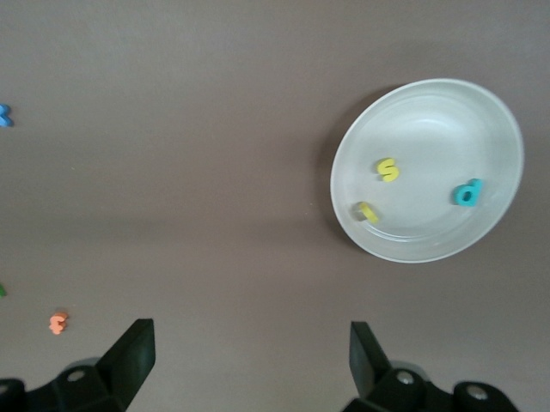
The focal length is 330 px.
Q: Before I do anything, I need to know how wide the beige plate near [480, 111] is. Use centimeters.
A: 20.0 centimeters
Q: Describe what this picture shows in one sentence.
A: Black gripper fingers are over a plain grey-brown surface with a pale round dish holding a few small colourful letters, and more small colourful pieces lie to the left.
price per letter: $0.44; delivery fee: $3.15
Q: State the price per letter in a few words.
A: $0.44 per letter
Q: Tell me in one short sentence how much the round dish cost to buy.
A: I can't tell the dish's price from the photo.
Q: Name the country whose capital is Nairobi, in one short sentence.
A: Nairobi is the capital of Kenya.
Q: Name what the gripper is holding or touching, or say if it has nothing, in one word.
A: Nothing
